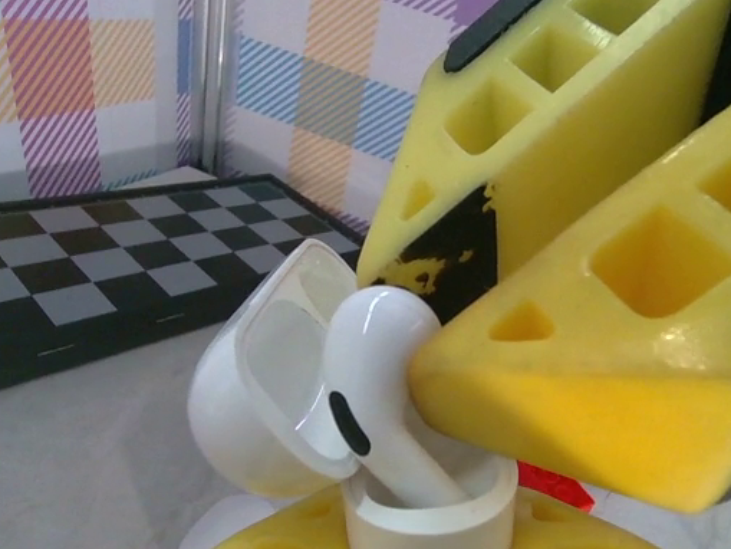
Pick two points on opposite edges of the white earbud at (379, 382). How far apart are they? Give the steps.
Physical size ~ 2.4 cm
Opposite edges: (364, 290), (398, 498)
Size in the image = sqrt((398 - 364)**2 + (498 - 290)**2) = 211 px
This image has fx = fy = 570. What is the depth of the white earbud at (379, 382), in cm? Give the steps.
Distance = focal length * physical size / size in the image = 570 * 2.4 / 211 = 6.5 cm
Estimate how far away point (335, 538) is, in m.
0.07
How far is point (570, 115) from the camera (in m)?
0.07
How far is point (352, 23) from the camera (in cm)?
66.1
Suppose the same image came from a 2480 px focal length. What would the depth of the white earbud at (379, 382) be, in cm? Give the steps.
Distance = focal length * physical size / size in the image = 2480 * 2.4 / 211 = 28.2 cm
